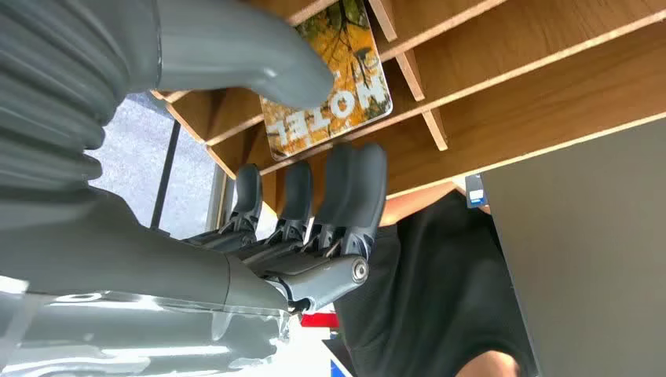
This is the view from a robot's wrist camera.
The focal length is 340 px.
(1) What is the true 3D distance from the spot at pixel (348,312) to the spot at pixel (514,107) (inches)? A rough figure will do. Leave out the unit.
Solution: 22
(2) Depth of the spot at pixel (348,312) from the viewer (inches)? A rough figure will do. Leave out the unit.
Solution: 25
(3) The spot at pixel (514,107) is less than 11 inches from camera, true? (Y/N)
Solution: Y.
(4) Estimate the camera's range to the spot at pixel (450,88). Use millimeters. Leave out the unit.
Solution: 126
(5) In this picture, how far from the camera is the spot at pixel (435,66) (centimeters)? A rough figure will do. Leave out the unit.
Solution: 13
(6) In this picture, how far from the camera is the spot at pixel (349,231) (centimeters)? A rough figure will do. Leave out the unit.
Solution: 14
